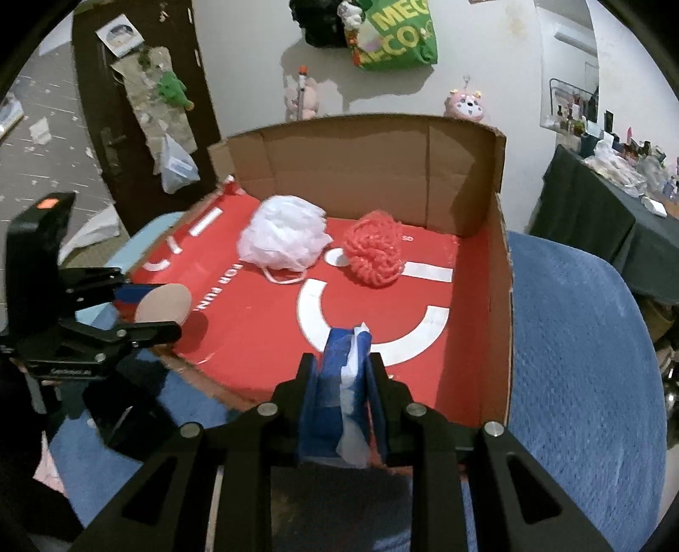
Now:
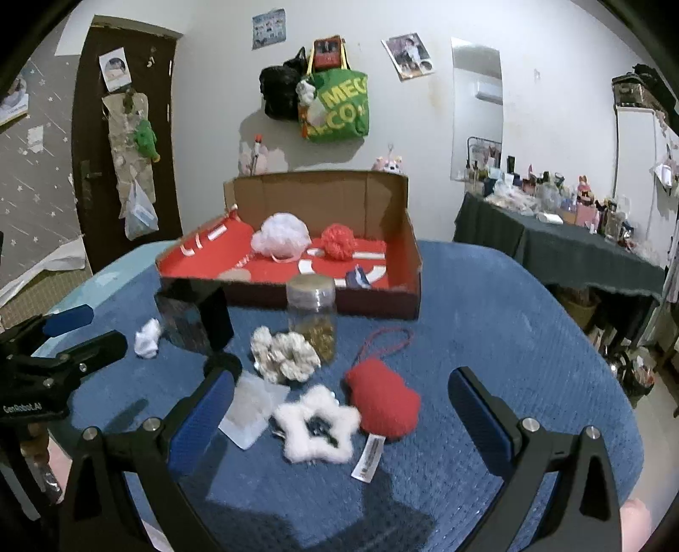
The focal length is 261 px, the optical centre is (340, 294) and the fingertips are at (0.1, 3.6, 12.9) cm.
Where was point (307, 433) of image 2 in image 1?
out of view
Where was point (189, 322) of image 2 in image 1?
[119, 429]
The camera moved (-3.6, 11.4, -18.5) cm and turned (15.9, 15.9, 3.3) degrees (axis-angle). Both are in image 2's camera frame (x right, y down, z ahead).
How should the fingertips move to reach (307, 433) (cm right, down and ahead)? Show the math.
In image 1: out of view, so can't triangulate
Depth by eye ~ 16.0 cm
Right of the camera ~ -2.2 cm
Down from the camera ~ 9.5 cm
From the fingertips = (right, down, depth) - fingertips = (-2.2, 9.5, 16.0) - (0.1, 3.6, 12.9) = (-2.3, 5.9, 3.1) cm
Would the fingertips close on that exact spot? no
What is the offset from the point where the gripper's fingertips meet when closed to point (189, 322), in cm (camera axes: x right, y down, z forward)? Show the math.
In image 1: (119, 429)
Lens distortion: too large to triangulate
Depth by eye ~ 21.9 cm
Right of the camera ~ -14.5 cm
Down from the camera ~ 2.7 cm
From the fingertips = (right, down, depth) - fingertips = (-14.5, 2.7, 21.9) - (0.1, 3.6, 12.9) = (-14.6, -0.9, 9.0) cm
Would the fingertips close on that exact spot? no
